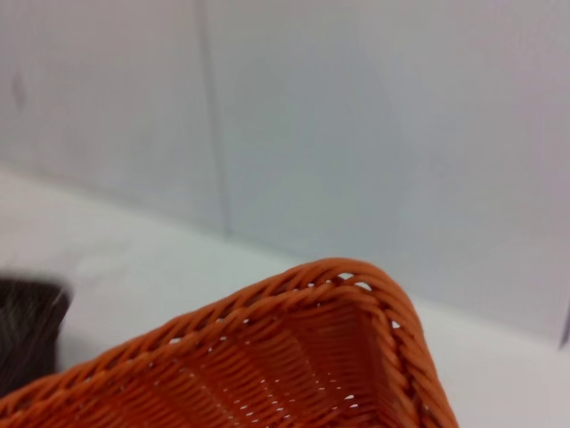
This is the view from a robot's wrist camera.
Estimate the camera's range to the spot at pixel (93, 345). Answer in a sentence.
As far as I can tell, the spot at pixel (93, 345) is 51.9 cm from the camera.
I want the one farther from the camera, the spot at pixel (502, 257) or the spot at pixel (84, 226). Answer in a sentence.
As for the spot at pixel (502, 257) and the spot at pixel (84, 226), the farther away is the spot at pixel (84, 226).
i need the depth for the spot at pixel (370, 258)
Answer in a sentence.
The spot at pixel (370, 258) sits 53.2 cm from the camera.
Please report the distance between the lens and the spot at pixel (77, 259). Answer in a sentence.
The depth of the spot at pixel (77, 259) is 64.4 cm.
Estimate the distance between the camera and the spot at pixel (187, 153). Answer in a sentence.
Measured from the camera, the spot at pixel (187, 153) is 60.6 cm away.
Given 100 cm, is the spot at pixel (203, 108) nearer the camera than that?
yep
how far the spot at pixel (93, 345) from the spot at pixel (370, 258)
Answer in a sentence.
The distance of the spot at pixel (93, 345) from the spot at pixel (370, 258) is about 28.0 cm.
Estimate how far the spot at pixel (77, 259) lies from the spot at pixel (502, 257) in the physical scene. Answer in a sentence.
The straight-line distance between the spot at pixel (502, 257) and the spot at pixel (77, 259) is 47.1 cm.
